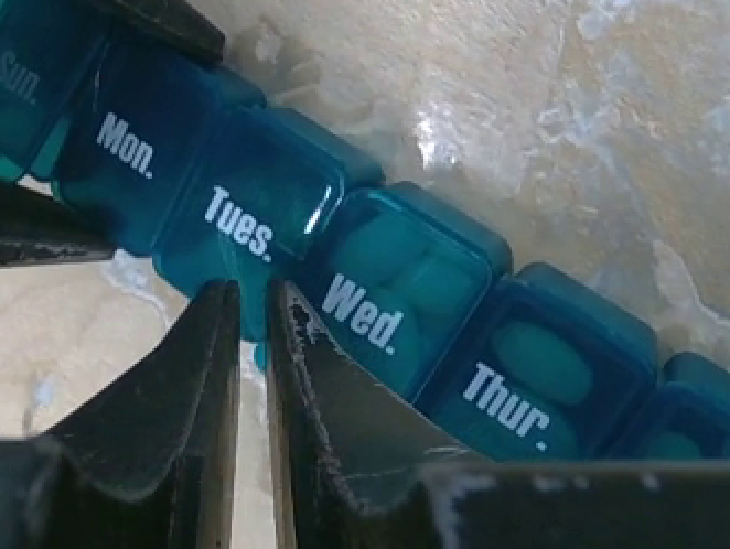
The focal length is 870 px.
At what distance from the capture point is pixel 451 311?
0.150 m

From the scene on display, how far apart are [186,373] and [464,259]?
6.3cm

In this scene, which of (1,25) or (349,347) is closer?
(349,347)

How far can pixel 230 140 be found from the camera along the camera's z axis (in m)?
0.157

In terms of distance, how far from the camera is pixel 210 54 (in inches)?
6.53

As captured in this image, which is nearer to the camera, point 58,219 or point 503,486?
point 503,486

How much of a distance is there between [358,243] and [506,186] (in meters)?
0.032

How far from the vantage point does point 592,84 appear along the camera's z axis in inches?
6.12

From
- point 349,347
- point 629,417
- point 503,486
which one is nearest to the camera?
point 503,486

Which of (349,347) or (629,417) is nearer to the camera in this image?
(349,347)

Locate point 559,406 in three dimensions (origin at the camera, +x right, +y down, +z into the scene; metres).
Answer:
(0.031, 0.021, 0.146)

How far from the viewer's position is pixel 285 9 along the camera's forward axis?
0.564 ft

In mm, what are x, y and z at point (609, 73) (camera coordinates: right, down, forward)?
(42, -35, 154)

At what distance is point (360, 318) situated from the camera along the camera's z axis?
154 mm

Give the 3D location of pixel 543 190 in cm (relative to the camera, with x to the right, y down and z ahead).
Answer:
(3.2, -1.6, 16.3)

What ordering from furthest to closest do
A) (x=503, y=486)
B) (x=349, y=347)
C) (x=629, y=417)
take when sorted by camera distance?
(x=629, y=417), (x=349, y=347), (x=503, y=486)

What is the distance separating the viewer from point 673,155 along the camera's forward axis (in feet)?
0.504

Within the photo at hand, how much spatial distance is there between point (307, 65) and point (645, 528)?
5.86 inches

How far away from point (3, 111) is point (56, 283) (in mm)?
54

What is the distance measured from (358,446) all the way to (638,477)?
0.052 m

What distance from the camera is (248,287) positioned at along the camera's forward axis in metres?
0.160

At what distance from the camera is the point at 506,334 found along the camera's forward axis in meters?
0.148
